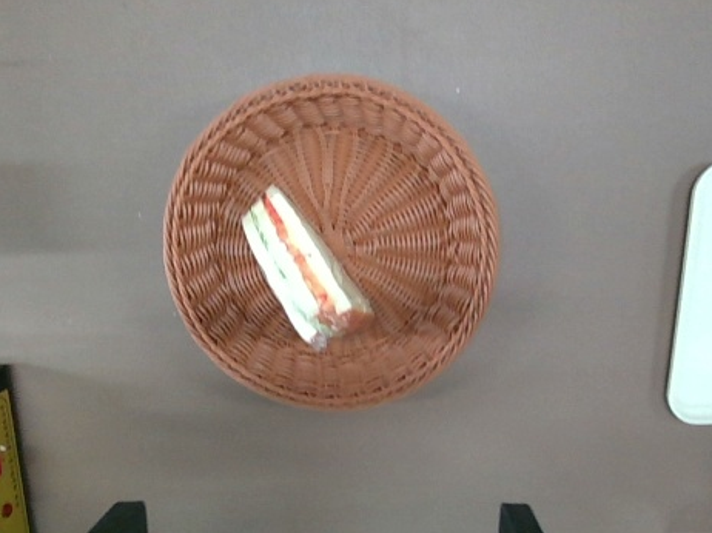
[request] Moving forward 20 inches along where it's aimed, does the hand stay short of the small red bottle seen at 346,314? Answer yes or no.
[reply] The camera can't see the small red bottle from here.
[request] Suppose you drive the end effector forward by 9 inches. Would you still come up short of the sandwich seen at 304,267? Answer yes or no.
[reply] yes
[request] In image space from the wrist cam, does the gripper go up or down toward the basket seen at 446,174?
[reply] up
